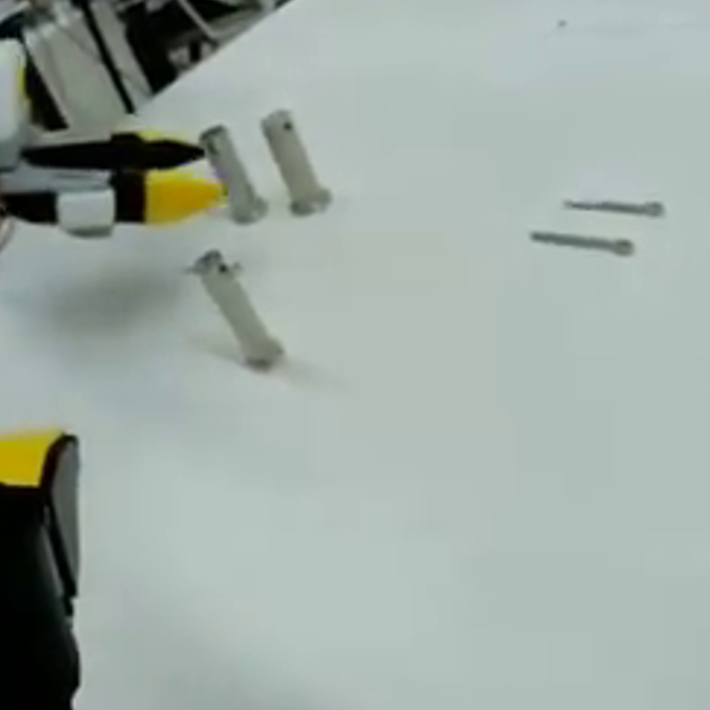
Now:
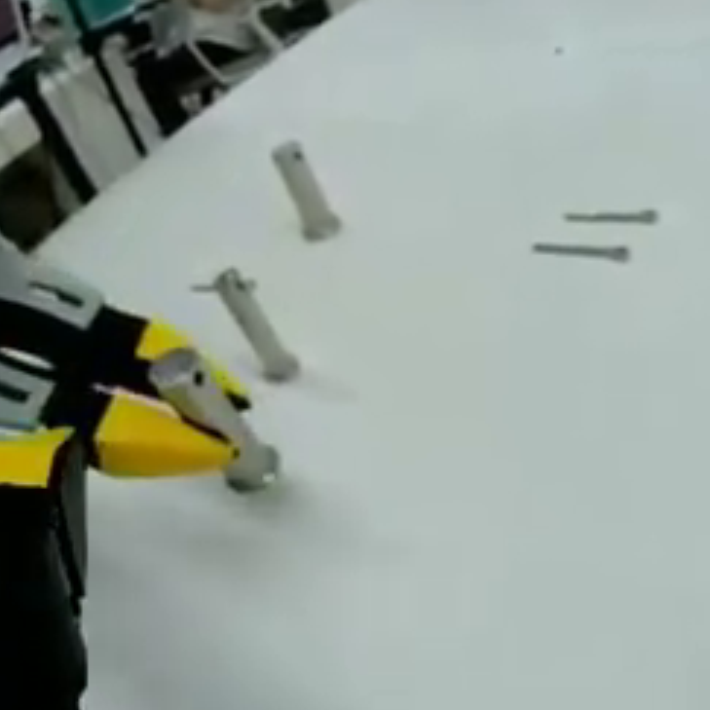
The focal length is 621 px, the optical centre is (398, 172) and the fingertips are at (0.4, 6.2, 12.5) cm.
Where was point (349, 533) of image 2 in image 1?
[331, 525]
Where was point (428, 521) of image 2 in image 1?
[417, 521]
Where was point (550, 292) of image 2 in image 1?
[546, 283]
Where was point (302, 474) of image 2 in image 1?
[285, 465]
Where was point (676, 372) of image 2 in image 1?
[678, 377]
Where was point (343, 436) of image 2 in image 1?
[328, 426]
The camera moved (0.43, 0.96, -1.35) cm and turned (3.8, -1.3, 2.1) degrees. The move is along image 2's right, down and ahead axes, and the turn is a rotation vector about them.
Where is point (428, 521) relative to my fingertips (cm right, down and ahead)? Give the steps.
Same point in image 1: (417, 521)
Lens distortion: noticeable, but triangulation still works here
Corrected for the turn = (417, 521) rotated by (-3.8, 1.3, -2.1) degrees = (446, 577)
Parallax in y = 577 - 521 = 56 px
Pixels from centre = 577 - 172 = 405 px
Depth = (focal length × move down - pixels from centre × move ahead) / parallax = (621 × 0.96 - 405 × (-1.35)) / 56 = (596.16 - (-546.75)) / 56 = 1142.91 / 56 = 20.4 cm
Right of the camera ≈ 1.1 cm
Down from the camera ≈ 12.9 cm
Offset = (right, down, depth) - fingertips = (1.1, 12.9, 20.4) - (0.4, 6.2, 12.5) = (0.7, 6.7, 7.9) cm
If I closed now, would that point be between the fingertips? no
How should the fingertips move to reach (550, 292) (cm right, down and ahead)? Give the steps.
Same point in image 1: (546, 283)
Lens distortion: small
Corrected for the turn = (546, 283) rotated by (-3.8, 1.3, -2.1) degrees = (568, 321)
Parallax in y = 321 - 292 = 29 px
Pixels from centre = 321 - 172 = 149 px
Depth = (focal length × move down - pixels from centre × move ahead) / parallax = (621 × 0.96 - 149 × (-1.35)) / 29 = (596.16 - (-201.15)) / 29 = 797.31 / 29 = 27.5 cm
Right of the camera ≈ 6.9 cm
Down from the camera ≈ 5.5 cm
Offset = (right, down, depth) - fingertips = (6.9, 5.5, 27.5) - (0.4, 6.2, 12.5) = (6.5, -0.7, 15.0) cm
If I closed now, would that point be between the fingertips? no
